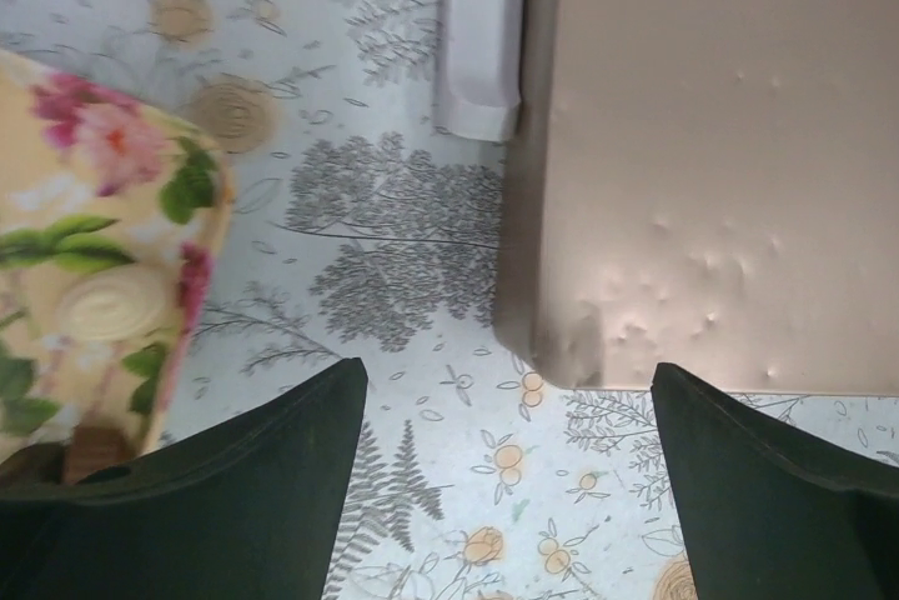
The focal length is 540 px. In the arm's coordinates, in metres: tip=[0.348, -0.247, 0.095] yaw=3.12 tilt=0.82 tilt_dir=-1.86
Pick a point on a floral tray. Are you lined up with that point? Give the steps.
Floral tray: pixel (110, 196)
Where the gripper would land, going straight down: (459, 331)
Error right in the picture ≈ -0.129 m
Error up in the picture ≈ 0.054 m
Picture right, in the arm's axes = (cos(yaw), sin(yaw)) = (cos(3.12), sin(3.12)) = (-1.000, 0.022)
Picture up, in the arm's axes = (-sin(yaw), cos(yaw)) = (-0.022, -1.000)
Move = error right * picture right + error up * picture up = -0.129 * (-1.000, 0.022) + 0.054 * (-0.022, -1.000) = (0.128, -0.057) m
New position = tip + move = (0.348, -0.247) + (0.128, -0.057) = (0.476, -0.304) m
Length of the move = sqrt(0.128^2 + (-0.057)^2) = 0.140 m
Lined up (within 0.02 m)? 0.140 >= 0.02, so no
